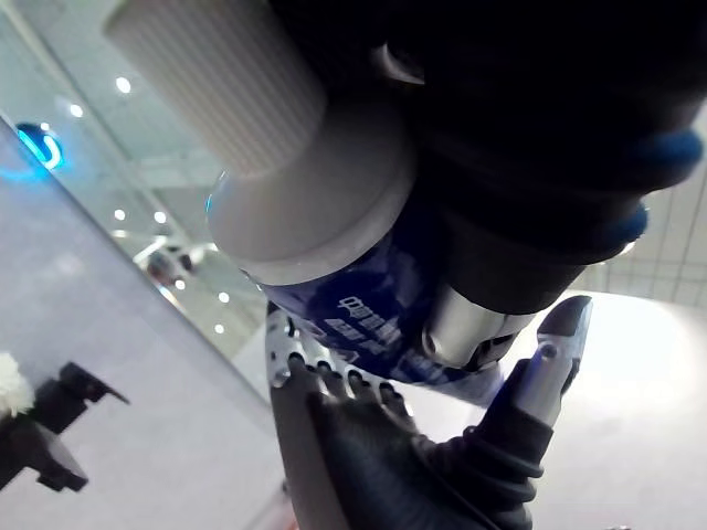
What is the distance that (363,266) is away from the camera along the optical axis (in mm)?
66

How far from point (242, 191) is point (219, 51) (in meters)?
0.023

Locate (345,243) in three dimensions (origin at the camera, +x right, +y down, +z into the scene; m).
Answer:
(-0.003, -0.006, 0.061)

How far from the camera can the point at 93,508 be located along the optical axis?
1.410 ft

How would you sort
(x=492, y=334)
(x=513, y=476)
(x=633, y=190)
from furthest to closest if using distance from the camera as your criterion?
(x=513, y=476) > (x=492, y=334) > (x=633, y=190)

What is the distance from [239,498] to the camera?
621mm

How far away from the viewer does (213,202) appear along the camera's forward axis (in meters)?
0.070

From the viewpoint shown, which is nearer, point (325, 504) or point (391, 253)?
point (391, 253)

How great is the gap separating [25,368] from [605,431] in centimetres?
112.1

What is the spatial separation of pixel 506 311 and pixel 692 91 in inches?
1.83

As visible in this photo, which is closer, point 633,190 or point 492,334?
point 633,190

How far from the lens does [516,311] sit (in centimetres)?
7.4

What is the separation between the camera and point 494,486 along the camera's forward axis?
0.357 feet

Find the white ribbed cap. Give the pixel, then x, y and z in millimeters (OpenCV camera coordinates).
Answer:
(215,83), at (-22, -29, 50)

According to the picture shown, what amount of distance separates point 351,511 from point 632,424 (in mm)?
1038

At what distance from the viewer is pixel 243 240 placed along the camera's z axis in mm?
66

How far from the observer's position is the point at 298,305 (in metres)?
0.072

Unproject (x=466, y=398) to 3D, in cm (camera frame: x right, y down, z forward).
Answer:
(3.9, 4.6, 12.5)
